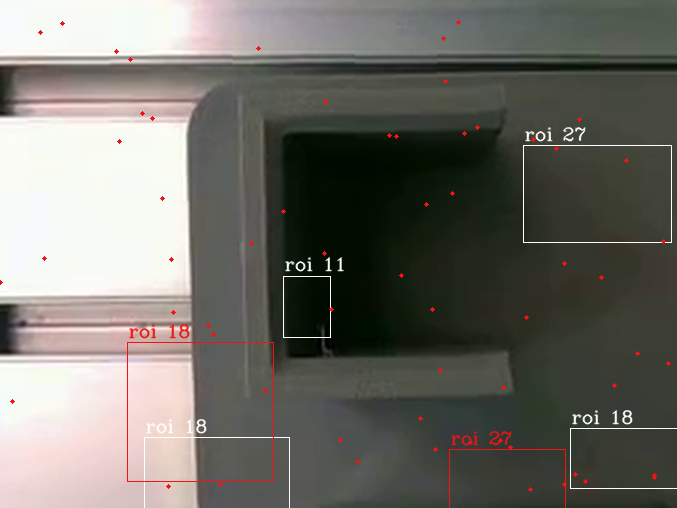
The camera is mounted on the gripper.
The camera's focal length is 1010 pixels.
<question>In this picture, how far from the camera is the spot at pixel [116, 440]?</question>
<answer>I'd estimate 171mm.</answer>
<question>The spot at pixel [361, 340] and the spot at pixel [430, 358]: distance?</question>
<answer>About 35mm.</answer>
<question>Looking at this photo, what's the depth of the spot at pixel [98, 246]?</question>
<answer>Around 171mm.</answer>
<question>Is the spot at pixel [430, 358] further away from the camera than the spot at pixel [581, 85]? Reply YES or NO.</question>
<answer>NO.</answer>
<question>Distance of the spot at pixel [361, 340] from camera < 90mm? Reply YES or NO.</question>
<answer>NO.</answer>
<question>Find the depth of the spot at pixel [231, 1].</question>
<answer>171mm from the camera.</answer>
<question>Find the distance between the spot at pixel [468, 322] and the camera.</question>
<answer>Roughly 161mm from the viewpoint.</answer>
